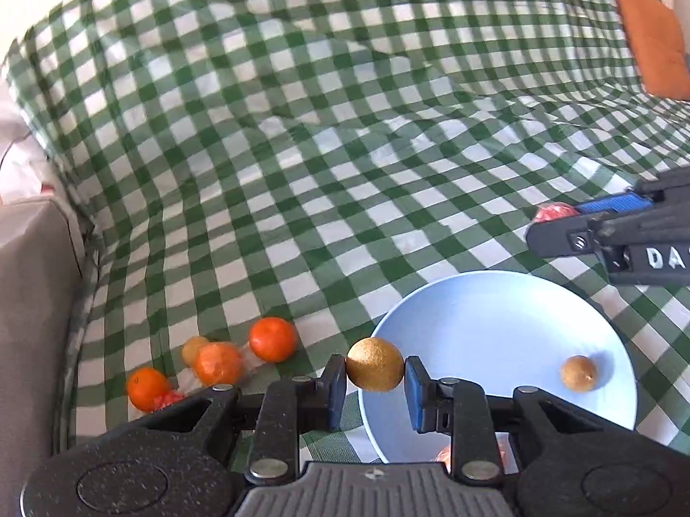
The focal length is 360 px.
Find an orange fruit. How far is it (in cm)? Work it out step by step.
Position in the image: (272, 339)
Opposite edges: (272, 317), (272, 362)
Span in pixels = 362 − 317 = 45 px
Real span ≈ 3.6 cm
Depth = focal length × real span / span in pixels = 360 × 3.6 / 45 = 28.8 cm
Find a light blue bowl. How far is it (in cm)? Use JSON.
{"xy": [501, 331], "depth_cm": 27.4}
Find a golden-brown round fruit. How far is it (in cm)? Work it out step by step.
Position in the image: (374, 361)
Opposite edges: (375, 337), (375, 391)
Span in pixels = 391 − 337 = 54 px
Real span ≈ 2.3 cm
Depth = focal length × real span / span in pixels = 360 × 2.3 / 54 = 15.3 cm
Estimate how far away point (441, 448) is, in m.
0.214
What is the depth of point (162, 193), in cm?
45.6
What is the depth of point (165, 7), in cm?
35.2
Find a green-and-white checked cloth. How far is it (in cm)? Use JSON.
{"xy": [302, 139], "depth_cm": 48.1}
